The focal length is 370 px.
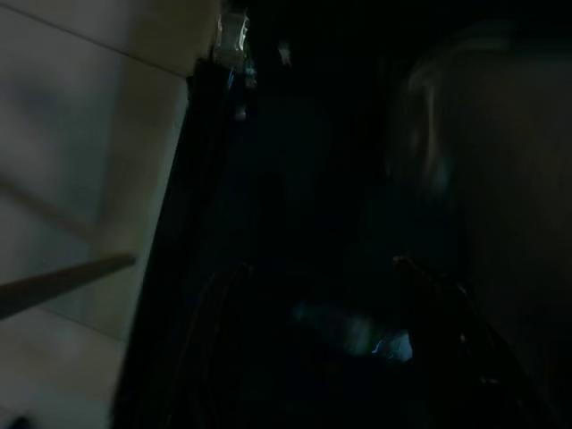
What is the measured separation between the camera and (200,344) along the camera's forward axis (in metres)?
0.07

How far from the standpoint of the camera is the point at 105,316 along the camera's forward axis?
2.558 feet

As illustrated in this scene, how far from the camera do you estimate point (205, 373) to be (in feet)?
0.23

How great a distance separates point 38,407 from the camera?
832mm
